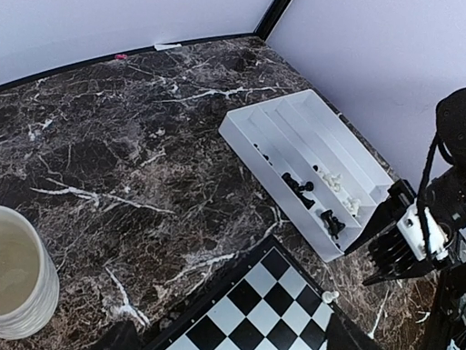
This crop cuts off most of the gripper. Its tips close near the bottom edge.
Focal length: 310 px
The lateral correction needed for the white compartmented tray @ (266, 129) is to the right.
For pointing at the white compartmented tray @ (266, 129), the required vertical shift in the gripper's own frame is down.
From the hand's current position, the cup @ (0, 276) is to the left.
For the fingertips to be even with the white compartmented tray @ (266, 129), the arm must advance 17.1in.
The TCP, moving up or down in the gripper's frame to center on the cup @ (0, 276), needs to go 3.8in down.
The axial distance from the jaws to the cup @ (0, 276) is 4.1in.
